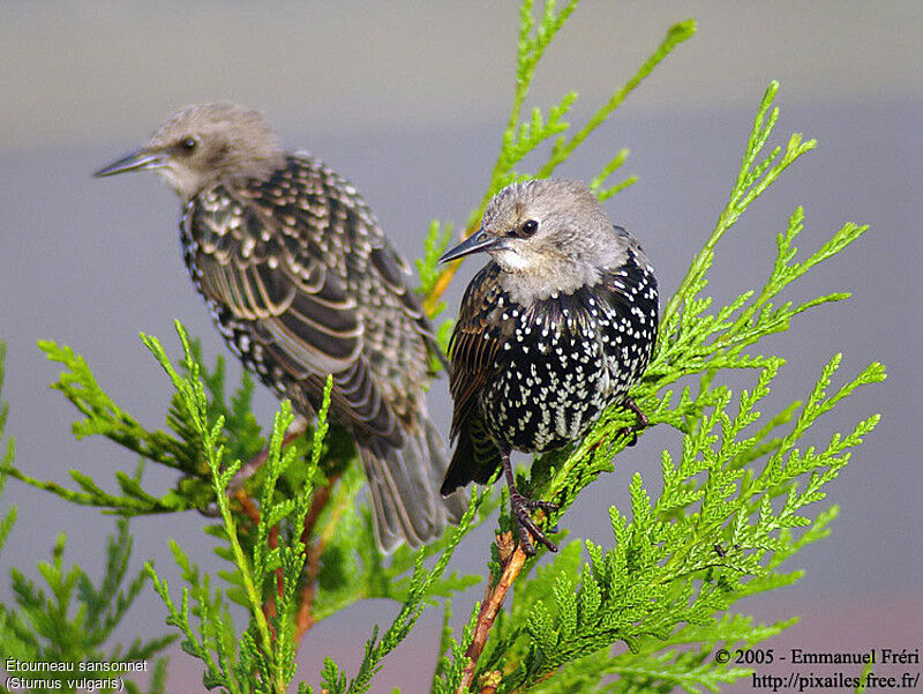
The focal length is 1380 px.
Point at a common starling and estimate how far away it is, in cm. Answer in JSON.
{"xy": [307, 298], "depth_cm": 48.0}
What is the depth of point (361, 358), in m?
0.48
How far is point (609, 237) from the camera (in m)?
0.39
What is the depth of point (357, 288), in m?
0.49
